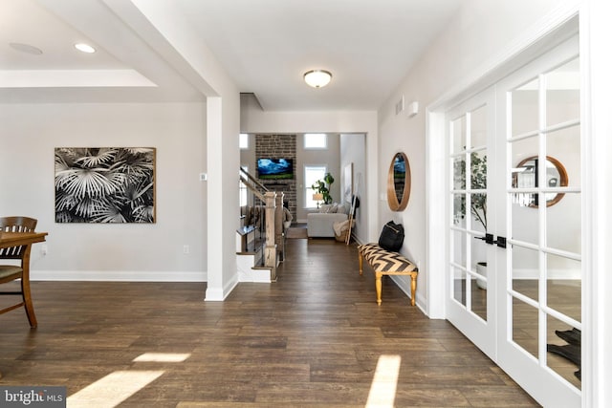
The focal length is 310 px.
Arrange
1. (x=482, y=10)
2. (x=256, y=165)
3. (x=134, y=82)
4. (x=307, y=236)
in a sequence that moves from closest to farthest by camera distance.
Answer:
1. (x=482, y=10)
2. (x=134, y=82)
3. (x=307, y=236)
4. (x=256, y=165)

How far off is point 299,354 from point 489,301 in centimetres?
140

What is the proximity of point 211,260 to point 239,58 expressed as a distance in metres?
2.21

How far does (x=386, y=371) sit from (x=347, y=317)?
91 cm

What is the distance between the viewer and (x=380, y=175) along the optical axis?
16.9ft

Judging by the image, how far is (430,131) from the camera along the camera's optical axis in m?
2.91

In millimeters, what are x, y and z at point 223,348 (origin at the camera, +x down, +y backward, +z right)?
(1095, -2354, -627)

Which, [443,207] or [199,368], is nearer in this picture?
[199,368]

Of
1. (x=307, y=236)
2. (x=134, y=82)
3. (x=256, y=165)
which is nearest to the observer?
(x=134, y=82)

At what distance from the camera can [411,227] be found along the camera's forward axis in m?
3.55

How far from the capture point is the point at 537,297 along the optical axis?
1729mm

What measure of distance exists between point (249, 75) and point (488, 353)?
3.56 meters

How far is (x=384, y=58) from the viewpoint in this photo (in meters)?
3.24

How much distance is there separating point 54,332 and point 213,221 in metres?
1.66

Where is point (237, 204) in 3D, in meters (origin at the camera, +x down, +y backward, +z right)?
(0.01, -4.18, -0.92)

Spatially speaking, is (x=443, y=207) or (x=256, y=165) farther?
(x=256, y=165)

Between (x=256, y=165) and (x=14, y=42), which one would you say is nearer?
(x=14, y=42)

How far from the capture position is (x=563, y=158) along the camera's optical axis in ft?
5.10

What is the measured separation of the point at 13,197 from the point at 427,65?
5.52 m

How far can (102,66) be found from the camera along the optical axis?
3418mm

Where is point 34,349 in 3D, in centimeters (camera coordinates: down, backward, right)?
(109, -234, -204)

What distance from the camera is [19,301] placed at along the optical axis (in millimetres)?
3455

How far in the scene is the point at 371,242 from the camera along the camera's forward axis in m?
5.28
